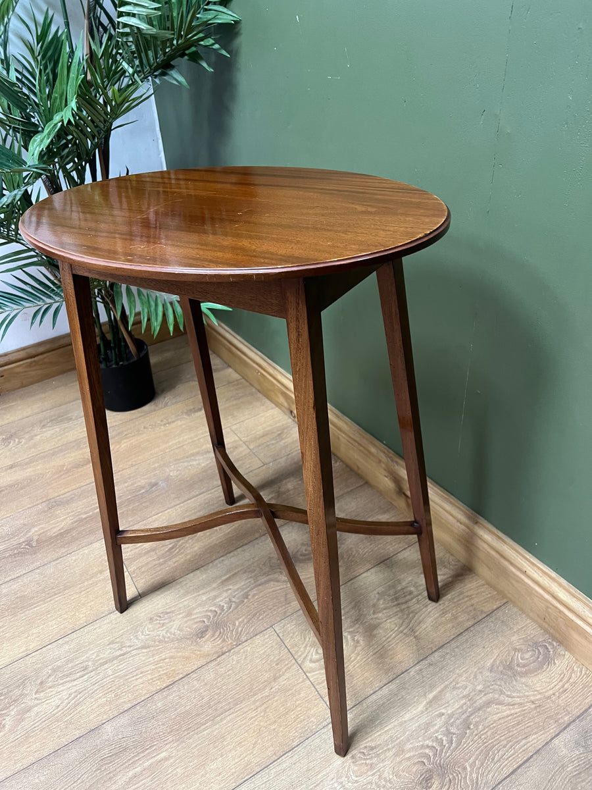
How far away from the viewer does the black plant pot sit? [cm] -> Approximately 202 centimeters.
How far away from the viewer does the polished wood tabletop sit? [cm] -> Approximately 99 centimeters.
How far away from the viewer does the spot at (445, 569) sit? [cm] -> Approximately 149 centimeters.
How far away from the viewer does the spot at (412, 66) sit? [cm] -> Approximately 123 centimeters.
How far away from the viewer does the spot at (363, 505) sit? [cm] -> Approximately 166 centimeters.
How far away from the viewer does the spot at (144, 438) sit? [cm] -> Approximately 194 centimeters.
